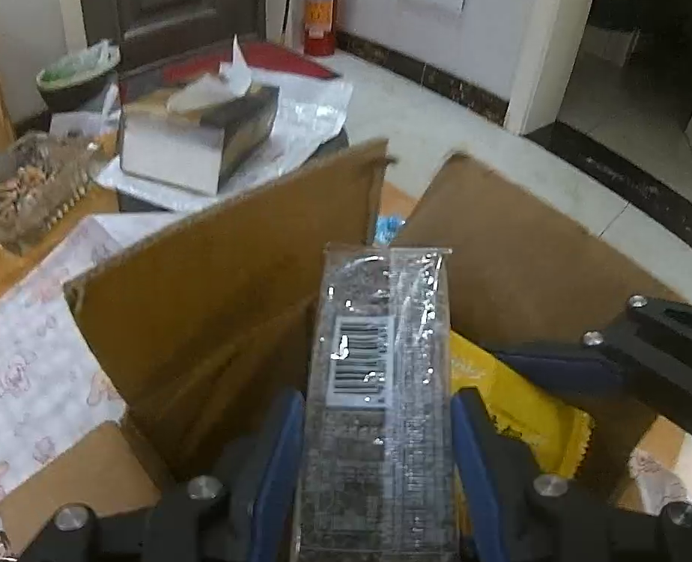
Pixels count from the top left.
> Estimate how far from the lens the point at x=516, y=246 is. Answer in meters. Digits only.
0.183
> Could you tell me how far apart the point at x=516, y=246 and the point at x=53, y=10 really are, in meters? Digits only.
1.706
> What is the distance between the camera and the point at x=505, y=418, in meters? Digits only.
0.141
